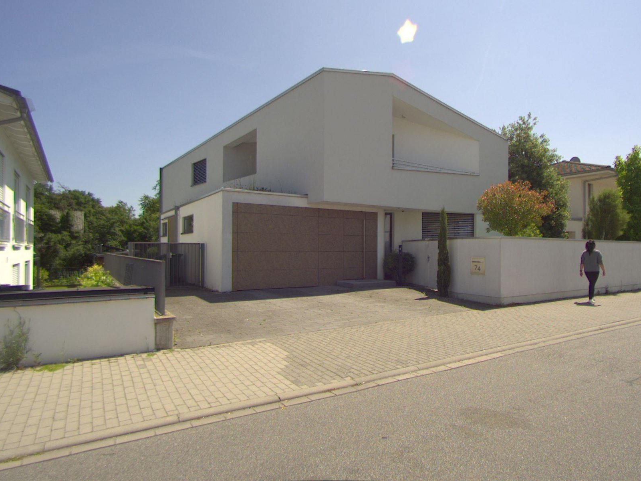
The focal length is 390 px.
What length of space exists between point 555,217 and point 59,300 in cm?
1838

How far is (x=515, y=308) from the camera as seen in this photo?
30.3 ft

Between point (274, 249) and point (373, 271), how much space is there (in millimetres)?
4026

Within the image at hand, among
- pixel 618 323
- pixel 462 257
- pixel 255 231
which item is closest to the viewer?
pixel 618 323

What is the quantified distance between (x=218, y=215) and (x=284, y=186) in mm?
2993

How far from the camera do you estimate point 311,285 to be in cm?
1279

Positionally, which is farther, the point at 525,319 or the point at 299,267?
the point at 299,267

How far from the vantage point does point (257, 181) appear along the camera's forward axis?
1516 cm

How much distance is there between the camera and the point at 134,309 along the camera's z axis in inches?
227

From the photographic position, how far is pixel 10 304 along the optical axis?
5.05 metres

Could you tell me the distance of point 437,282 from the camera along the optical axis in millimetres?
11575

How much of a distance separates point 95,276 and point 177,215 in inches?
147

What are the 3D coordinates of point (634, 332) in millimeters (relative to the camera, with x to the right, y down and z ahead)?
(5819, 1630, 7097)

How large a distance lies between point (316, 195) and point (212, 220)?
3.23 meters

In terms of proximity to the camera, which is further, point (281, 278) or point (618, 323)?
point (281, 278)

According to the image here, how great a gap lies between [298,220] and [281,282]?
1983 mm

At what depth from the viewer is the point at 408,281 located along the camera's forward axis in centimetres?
1458

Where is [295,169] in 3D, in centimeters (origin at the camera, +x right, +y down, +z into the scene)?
(-85, -228, 1332)

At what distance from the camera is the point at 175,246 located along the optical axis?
40.9ft

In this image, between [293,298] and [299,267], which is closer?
[293,298]

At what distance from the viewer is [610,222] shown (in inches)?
553

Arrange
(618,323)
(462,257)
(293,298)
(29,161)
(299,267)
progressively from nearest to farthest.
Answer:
1. (618,323)
2. (293,298)
3. (462,257)
4. (299,267)
5. (29,161)

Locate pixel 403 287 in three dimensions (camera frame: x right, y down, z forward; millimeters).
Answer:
(2623, 1426, 12340)
